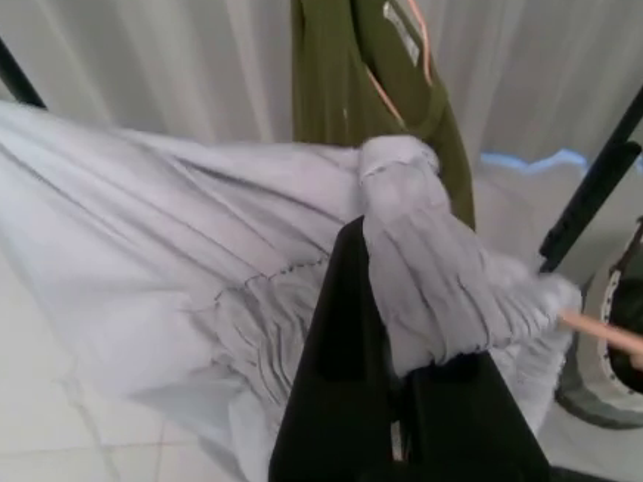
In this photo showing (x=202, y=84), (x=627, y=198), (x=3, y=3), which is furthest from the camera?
(x=627, y=198)

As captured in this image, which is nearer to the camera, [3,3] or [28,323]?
[3,3]

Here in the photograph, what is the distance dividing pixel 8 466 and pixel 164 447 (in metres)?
0.385

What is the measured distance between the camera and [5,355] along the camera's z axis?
1.346m

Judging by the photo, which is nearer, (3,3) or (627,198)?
(3,3)

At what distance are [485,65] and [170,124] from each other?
36.07 inches

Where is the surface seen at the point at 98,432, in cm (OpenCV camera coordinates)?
(-56.7, 48.9, 122.0)

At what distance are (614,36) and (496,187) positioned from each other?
55.4cm

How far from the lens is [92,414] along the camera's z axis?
1.244 meters

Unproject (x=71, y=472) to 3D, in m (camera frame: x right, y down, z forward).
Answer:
(-0.610, 0.567, 1.169)

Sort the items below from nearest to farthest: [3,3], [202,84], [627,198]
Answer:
[3,3] → [202,84] → [627,198]

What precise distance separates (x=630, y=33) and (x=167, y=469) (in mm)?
1610

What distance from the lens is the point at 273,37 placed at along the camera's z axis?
47.10 inches

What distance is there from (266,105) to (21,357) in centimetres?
98.4

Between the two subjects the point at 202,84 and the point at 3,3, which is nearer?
the point at 3,3

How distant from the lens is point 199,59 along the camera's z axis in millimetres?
1243

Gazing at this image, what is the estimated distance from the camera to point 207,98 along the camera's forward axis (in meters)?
1.353

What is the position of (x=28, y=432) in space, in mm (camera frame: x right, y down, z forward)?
(-747, 491, 1226)

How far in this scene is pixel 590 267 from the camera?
1406mm

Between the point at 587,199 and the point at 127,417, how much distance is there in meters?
1.167

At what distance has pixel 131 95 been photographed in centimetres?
131.2

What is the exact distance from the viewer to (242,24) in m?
1.164

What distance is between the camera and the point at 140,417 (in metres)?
1.232
